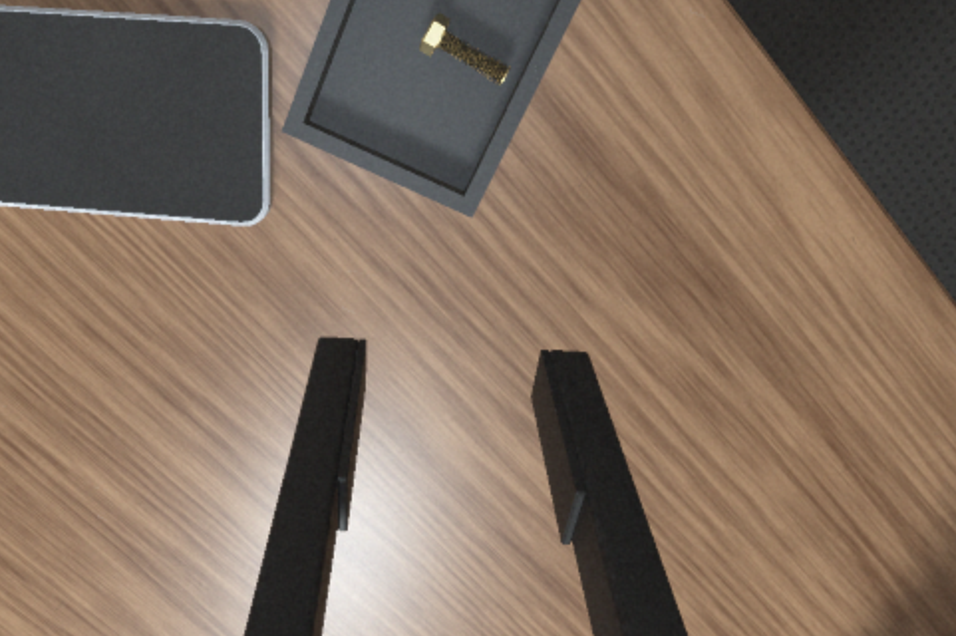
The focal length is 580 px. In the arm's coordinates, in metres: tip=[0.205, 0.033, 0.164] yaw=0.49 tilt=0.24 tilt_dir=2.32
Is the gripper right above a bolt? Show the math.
Bolt: at (462, 50)
Spot straight below the gripper: (453, 218)
Error right in the picture ≈ -0.002 m
Error up in the picture ≈ 0.064 m
Picture right, in the arm's axes = (cos(yaw), sin(yaw)) = (cos(0.49), sin(0.49)) = (0.882, 0.471)
Picture up, in the arm's axes = (-sin(yaw), cos(yaw)) = (-0.471, 0.882)
Move = error right * picture right + error up * picture up = -0.002 * (0.882, 0.471) + 0.064 * (-0.471, 0.882) = (-0.032, 0.056) m
Goal = tip + move = (0.205, 0.033) + (-0.032, 0.056) = (0.173, 0.089) m
Length of the move = sqrt((-0.032)^2 + 0.056^2) = 0.064 m
Lined up (within 0.02 m)? 0.064 >= 0.02, so no
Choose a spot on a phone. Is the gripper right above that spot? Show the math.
Phone: at (72, 108)
Spot straight below the gripper: (453, 218)
Error right in the picture ≈ -0.150 m
Error up in the picture ≈ 0.036 m
Picture right, in the arm's axes = (cos(yaw), sin(yaw)) = (cos(0.49), sin(0.49)) = (0.882, 0.471)
Picture up, in the arm's axes = (-sin(yaw), cos(yaw)) = (-0.471, 0.882)
Move = error right * picture right + error up * picture up = -0.150 * (0.882, 0.471) + 0.036 * (-0.471, 0.882) = (-0.149, -0.039) m
Goal = tip + move = (0.205, 0.033) + (-0.149, -0.039) = (0.056, -0.006) m
Length of the move = sqrt((-0.149)^2 + (-0.039)^2) = 0.154 m
Lined up (within 0.02 m)? 0.154 >= 0.02, so no
